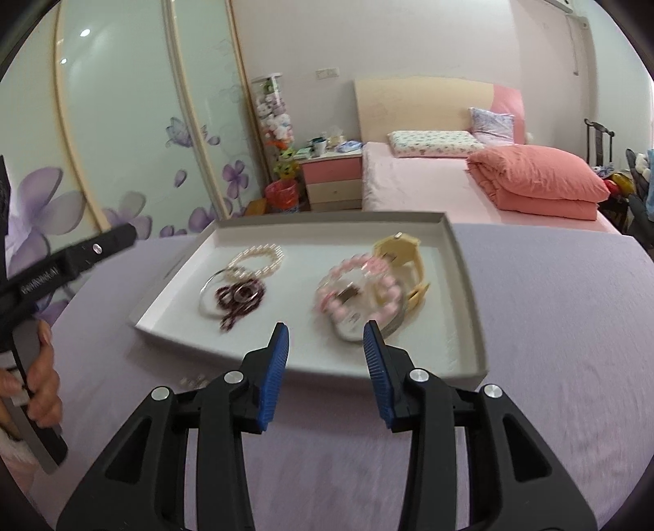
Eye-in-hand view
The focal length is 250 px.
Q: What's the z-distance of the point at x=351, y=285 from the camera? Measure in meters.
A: ~0.228 m
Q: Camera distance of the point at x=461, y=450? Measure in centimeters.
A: ~11.0 cm
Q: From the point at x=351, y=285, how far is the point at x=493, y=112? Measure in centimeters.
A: ~220.9 cm
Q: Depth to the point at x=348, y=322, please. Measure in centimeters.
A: ~18.7 cm
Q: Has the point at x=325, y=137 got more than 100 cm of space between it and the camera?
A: yes
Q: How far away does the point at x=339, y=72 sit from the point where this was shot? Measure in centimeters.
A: ~155.7 cm
